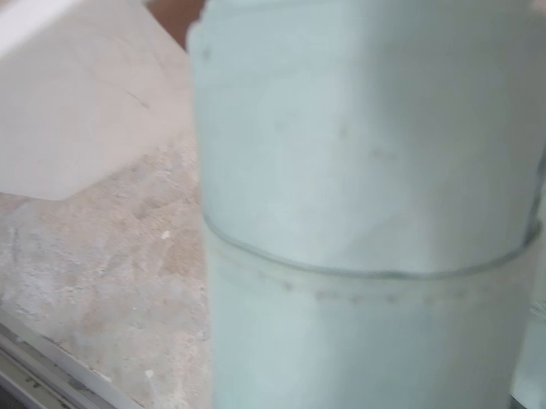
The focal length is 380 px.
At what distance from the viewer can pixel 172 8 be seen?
13.5 cm

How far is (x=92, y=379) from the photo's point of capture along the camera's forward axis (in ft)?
1.300

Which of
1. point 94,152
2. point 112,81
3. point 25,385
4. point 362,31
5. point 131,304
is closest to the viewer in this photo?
point 362,31

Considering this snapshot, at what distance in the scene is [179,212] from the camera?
14.99 inches

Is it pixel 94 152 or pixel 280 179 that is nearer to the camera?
pixel 280 179

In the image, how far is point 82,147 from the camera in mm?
188

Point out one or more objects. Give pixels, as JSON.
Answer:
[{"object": "mint green umbrella", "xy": [374, 180]}]

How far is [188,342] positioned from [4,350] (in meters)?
0.220

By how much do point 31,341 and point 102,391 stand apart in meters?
0.103

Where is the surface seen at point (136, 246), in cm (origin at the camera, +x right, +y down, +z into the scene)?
(-12.4, 3.6, 39.8)

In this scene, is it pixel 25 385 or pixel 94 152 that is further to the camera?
pixel 25 385

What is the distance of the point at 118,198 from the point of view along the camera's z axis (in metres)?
0.422

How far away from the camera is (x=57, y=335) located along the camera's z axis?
1.397 ft

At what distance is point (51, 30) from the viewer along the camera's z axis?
13.7 centimetres

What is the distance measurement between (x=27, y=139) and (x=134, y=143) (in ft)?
0.128

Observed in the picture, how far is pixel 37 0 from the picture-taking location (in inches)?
5.35

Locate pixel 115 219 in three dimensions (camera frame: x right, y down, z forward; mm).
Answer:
(-150, 11, 418)

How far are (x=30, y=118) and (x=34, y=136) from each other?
1.1cm
